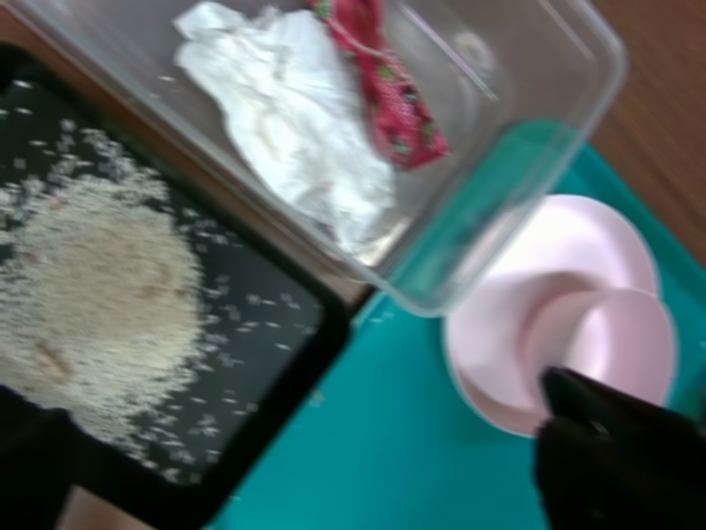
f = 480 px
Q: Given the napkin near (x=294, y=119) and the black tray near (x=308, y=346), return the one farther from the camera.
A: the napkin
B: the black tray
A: B
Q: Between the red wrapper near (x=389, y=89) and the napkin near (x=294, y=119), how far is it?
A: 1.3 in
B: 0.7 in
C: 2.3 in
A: C
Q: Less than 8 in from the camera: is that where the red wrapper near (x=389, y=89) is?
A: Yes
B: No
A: B
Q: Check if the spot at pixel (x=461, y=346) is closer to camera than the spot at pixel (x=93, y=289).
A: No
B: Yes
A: A
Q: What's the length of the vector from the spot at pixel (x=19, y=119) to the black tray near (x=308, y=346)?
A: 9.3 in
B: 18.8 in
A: A
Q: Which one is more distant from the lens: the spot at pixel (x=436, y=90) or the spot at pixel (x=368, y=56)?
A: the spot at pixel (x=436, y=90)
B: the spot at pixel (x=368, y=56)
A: A
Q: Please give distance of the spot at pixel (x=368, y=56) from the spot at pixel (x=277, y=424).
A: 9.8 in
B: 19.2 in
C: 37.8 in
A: A
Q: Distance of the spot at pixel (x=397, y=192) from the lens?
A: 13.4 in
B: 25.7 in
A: A
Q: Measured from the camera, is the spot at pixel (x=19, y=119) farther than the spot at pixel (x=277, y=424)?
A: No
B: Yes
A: A
